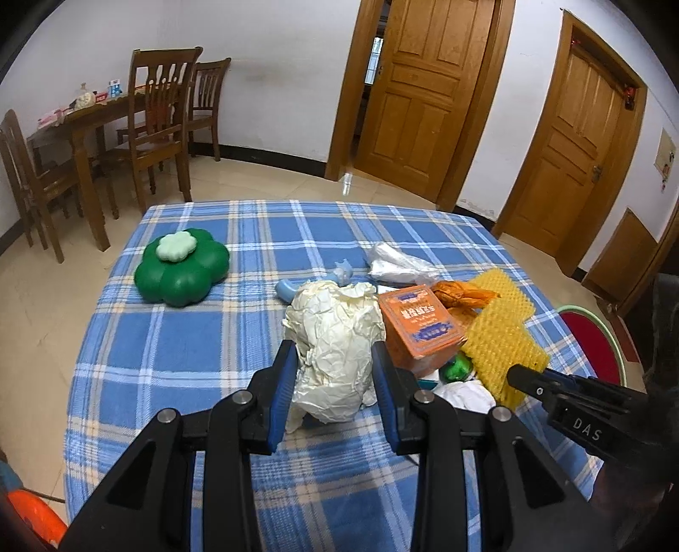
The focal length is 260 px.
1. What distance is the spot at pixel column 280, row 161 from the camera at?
1.888 m
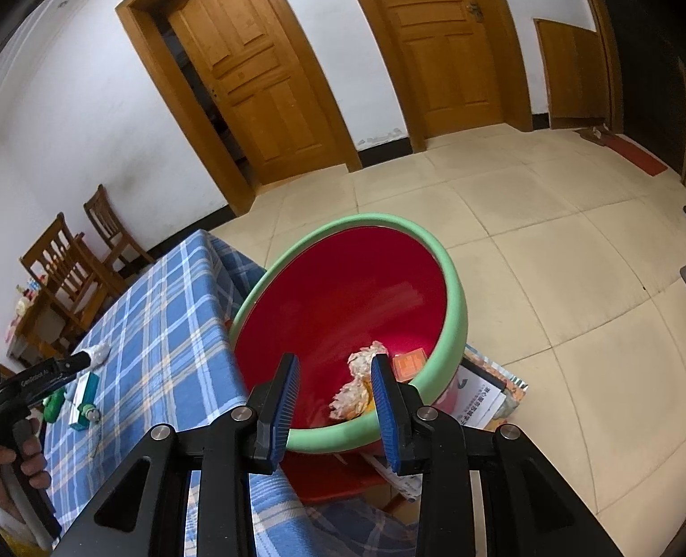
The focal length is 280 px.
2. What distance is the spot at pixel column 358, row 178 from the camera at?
1.649 m
